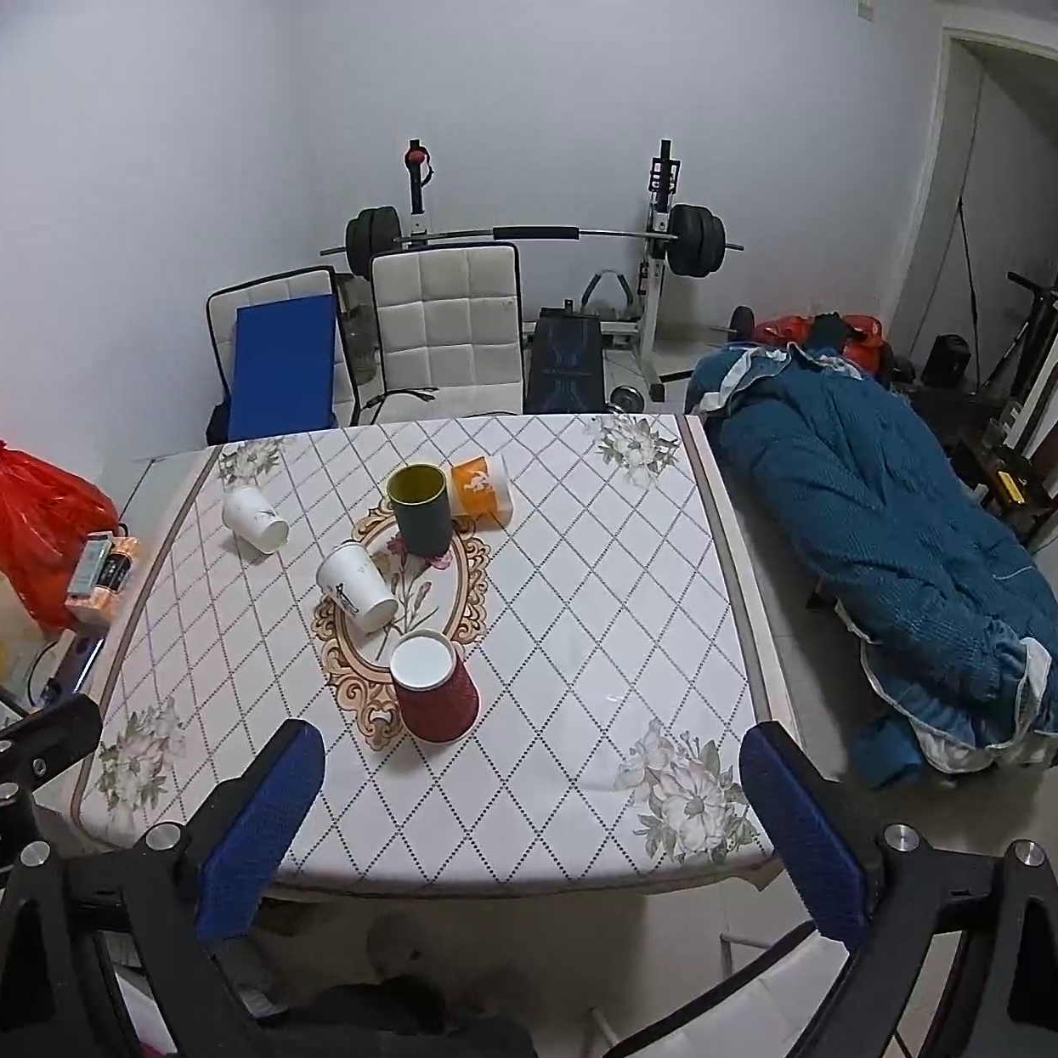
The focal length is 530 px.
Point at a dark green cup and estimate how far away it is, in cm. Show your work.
Location: (417, 489)
Endpoints: (410, 464), (434, 557)
Size in pixels = √((434 - 410)² + (557 - 464)²) = 96 px
Actual size ≈ 11.8 cm
Distance from the camera = focal length · actual size / size in pixels = 530 · 11.8 / 96 = 65.1 cm
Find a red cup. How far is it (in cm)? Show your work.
Location: (437, 696)
Endpoints: (396, 695), (469, 676)
Size in pixels = √((469 - 396)² + (695 - 676)²) = 75 px
Actual size ≈ 6.9 cm
Distance from the camera = focal length · actual size / size in pixels = 530 · 6.9 / 75 = 48.8 cm
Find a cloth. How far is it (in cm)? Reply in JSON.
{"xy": [951, 611], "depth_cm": 86.2}
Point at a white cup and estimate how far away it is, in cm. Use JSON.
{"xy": [347, 573], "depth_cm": 56.4}
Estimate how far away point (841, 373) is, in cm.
156.0
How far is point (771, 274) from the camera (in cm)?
209.1
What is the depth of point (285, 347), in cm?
117.0
